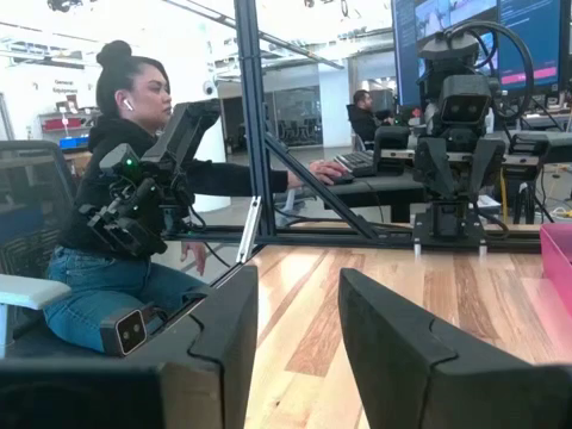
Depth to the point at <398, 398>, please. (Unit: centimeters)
7

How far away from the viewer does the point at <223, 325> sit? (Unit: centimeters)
7

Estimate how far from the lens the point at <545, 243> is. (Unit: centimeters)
59

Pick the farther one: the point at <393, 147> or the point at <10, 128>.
point at <10, 128>

